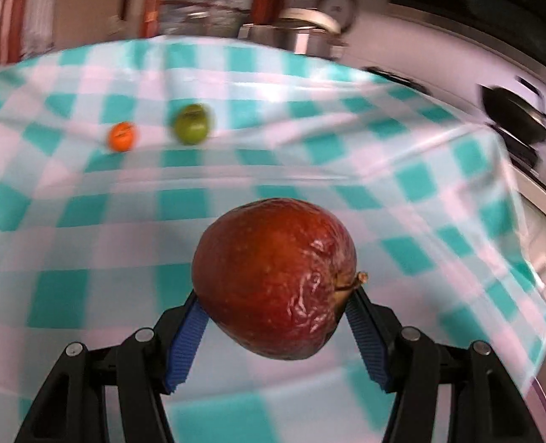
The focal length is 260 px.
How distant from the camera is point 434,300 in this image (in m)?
0.212

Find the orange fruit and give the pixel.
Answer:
(121, 136)

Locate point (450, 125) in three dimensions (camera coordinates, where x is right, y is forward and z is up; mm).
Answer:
(298, 340, 162)

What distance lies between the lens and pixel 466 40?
64.6 centimetres

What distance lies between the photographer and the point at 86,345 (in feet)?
0.412

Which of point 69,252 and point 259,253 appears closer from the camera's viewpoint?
point 259,253

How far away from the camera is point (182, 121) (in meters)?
0.345

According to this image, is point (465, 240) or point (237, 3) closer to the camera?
point (465, 240)

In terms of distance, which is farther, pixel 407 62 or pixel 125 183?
pixel 407 62

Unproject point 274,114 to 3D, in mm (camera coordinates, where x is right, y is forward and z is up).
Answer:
(1, 448, 197)

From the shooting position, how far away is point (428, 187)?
0.352 meters

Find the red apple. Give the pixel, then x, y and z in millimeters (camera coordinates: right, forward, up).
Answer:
[276,276], at (1, 74, -16)

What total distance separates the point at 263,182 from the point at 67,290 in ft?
0.830

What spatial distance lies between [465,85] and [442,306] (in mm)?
1067

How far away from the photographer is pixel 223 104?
41.3 cm

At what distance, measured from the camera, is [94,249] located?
7.50 inches

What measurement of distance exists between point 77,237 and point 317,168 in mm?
333

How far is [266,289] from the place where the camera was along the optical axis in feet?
0.240

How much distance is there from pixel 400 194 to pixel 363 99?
23.8 cm
